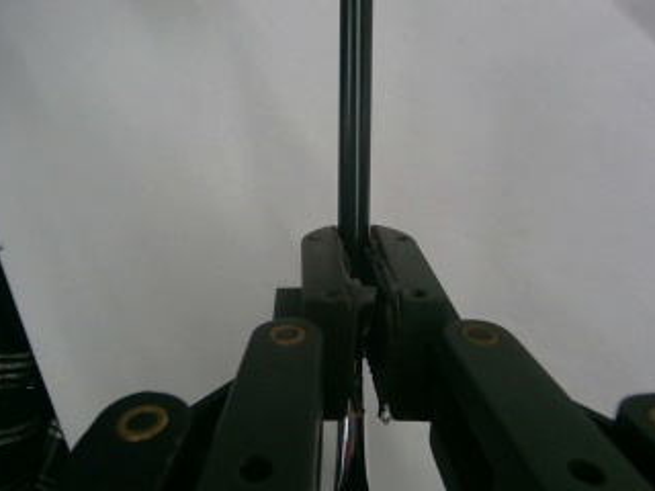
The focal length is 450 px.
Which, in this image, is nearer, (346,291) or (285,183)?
(346,291)

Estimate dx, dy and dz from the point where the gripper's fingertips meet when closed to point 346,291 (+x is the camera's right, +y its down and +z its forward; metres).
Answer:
(-0.002, 0.002, -0.033)

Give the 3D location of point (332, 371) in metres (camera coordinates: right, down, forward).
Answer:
(0.001, 0.022, 0.077)

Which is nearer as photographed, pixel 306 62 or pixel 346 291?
pixel 346 291

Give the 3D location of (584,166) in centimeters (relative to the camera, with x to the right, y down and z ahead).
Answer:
(9.9, -3.0, 17.4)

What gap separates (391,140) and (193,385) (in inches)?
4.98

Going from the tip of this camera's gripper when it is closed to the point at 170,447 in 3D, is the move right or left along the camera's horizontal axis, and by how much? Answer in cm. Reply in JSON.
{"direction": "left", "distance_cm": 2.4}

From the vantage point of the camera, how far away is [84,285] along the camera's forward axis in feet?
0.608

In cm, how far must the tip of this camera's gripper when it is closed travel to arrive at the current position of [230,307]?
8.0

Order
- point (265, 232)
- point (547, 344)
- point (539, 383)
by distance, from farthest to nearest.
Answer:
point (265, 232), point (547, 344), point (539, 383)

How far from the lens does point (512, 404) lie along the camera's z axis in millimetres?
58

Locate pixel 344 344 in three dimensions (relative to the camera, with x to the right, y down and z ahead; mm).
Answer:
(3, 17, 77)

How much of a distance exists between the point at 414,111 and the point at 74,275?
160 mm

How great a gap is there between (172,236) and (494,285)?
13.0 cm

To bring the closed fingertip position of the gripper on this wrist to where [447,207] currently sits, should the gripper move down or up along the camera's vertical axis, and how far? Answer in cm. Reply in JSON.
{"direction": "up", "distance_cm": 2.1}

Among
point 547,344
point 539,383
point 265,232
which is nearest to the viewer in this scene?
point 539,383

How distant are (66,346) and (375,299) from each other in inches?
6.02

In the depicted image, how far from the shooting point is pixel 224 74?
0.199 meters

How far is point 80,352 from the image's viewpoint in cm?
17.9

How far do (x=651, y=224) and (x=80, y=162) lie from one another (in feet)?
0.772

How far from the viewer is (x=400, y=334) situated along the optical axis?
7.7cm

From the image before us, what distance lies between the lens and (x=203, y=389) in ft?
0.562

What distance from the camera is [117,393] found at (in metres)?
0.174

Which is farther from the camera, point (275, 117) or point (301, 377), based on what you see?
point (275, 117)

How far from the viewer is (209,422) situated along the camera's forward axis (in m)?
0.064

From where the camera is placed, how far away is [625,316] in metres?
0.161

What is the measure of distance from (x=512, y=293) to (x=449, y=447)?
0.357 feet
